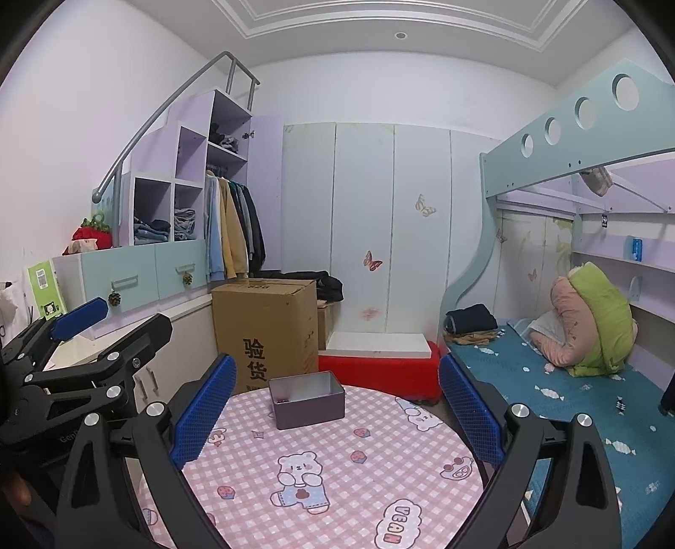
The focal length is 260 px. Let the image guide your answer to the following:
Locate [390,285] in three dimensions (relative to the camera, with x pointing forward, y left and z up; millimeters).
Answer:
(1750, -355, -74)

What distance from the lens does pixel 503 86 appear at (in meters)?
1.40

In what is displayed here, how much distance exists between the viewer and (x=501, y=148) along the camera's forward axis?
1177 mm

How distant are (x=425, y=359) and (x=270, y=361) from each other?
896mm

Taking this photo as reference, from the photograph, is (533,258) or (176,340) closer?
(176,340)

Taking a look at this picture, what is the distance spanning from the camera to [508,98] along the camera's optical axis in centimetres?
140.9

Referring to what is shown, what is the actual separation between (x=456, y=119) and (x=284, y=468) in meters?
2.09

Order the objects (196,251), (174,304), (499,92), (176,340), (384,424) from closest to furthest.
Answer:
(384,424) → (176,340) → (174,304) → (196,251) → (499,92)

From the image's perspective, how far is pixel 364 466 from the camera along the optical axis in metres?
0.35

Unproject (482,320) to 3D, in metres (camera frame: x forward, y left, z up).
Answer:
(1.430, -0.901, -0.280)

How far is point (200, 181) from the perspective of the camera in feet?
3.97

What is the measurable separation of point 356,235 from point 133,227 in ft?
4.35

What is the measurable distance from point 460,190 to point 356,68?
122.4 centimetres

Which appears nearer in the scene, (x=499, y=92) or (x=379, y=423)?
(x=379, y=423)

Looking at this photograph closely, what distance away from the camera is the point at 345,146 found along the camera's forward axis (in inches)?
65.06

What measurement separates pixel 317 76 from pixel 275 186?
0.98 m

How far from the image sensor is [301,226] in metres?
1.77

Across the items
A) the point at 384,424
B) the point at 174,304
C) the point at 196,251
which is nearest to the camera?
the point at 384,424

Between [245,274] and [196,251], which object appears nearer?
[196,251]

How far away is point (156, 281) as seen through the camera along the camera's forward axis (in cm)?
91.1

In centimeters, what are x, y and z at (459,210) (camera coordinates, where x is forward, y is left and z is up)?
(160.3, -82.6, 43.6)

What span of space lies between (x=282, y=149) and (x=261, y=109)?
17.24 inches

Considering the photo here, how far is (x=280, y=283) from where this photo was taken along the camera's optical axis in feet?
4.15
